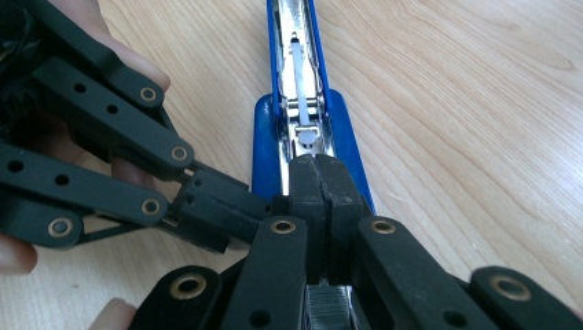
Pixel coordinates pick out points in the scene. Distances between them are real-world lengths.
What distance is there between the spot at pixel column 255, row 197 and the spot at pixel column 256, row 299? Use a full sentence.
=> The distance from the spot at pixel column 255, row 197 to the spot at pixel column 256, row 299 is 1.4 inches.
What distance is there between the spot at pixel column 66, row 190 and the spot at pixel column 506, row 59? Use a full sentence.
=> The distance from the spot at pixel column 66, row 190 to the spot at pixel column 506, row 59 is 8.9 inches.
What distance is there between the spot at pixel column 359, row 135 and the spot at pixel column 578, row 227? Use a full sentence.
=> The distance from the spot at pixel column 359, row 135 to the spot at pixel column 578, row 227 is 4.2 inches.
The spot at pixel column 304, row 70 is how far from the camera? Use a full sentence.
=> The depth of the spot at pixel column 304, row 70 is 5.5 inches.
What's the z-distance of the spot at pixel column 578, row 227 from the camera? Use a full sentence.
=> The picture puts the spot at pixel column 578, row 227 at a depth of 5.3 inches.
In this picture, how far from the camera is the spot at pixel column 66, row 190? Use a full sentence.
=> Looking through the camera, the spot at pixel column 66, row 190 is about 2.6 inches away.
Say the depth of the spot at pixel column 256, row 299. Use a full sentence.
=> The z-distance from the camera to the spot at pixel column 256, row 299 is 2.3 inches.
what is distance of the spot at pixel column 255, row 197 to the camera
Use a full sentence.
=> The picture puts the spot at pixel column 255, row 197 at a depth of 3.5 inches.
